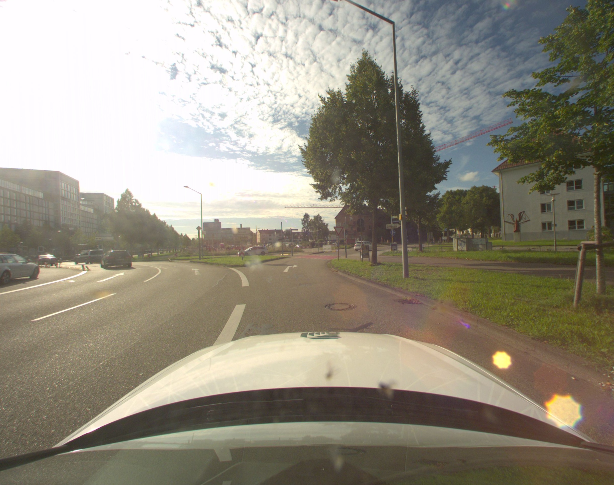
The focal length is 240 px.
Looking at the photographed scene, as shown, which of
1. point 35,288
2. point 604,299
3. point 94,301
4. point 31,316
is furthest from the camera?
point 35,288

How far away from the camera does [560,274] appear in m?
7.90

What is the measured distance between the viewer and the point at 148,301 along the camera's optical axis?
23.3ft

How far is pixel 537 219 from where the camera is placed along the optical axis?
34.4 metres

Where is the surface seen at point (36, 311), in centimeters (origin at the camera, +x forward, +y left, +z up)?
(645, 685, -172)

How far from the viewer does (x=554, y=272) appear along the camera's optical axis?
841 cm

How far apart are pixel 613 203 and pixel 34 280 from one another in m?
56.7

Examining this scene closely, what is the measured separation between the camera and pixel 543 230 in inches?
1338

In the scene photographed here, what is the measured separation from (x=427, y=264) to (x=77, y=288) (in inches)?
653

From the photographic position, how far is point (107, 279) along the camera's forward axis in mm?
12976

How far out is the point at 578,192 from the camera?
31169 millimetres

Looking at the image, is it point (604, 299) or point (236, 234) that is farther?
point (236, 234)

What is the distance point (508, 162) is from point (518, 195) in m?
42.5

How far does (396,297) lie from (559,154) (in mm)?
4370

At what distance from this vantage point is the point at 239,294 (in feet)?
25.0

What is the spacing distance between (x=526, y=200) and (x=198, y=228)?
4641cm

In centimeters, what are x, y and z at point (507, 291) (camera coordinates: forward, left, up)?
(568, -489, -119)

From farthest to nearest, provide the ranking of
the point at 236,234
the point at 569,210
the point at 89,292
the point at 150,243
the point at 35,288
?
the point at 150,243 → the point at 569,210 → the point at 236,234 → the point at 35,288 → the point at 89,292

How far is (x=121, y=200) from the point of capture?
177ft

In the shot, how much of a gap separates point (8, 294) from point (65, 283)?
2513mm

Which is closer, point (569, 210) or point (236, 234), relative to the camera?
point (236, 234)

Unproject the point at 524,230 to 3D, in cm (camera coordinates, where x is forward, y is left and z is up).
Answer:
(3557, -3333, 182)

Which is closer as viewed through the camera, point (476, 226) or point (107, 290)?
point (107, 290)
